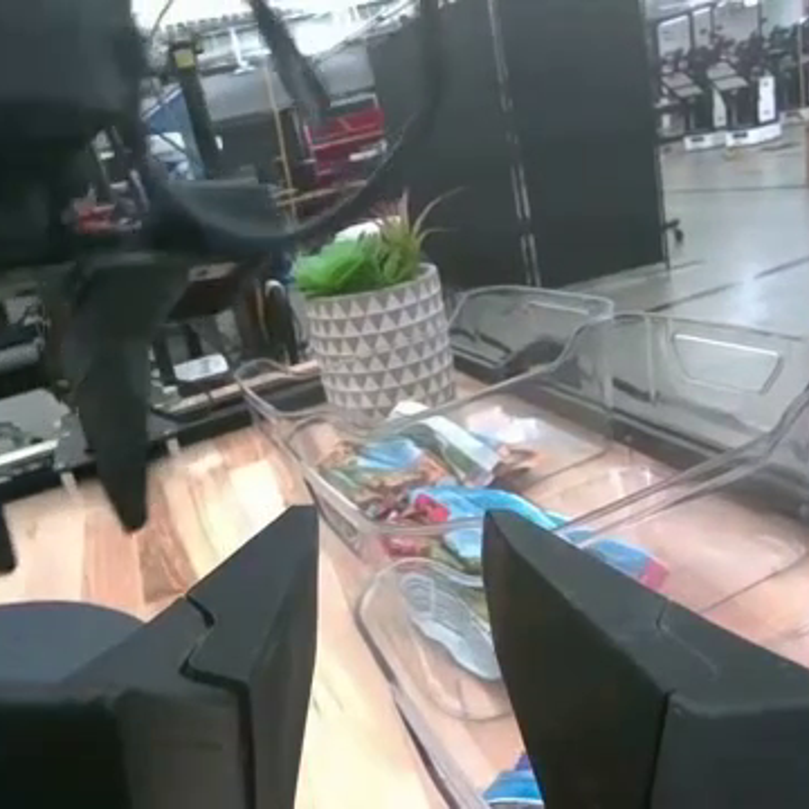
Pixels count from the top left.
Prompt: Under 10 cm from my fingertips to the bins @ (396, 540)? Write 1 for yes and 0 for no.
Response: 0

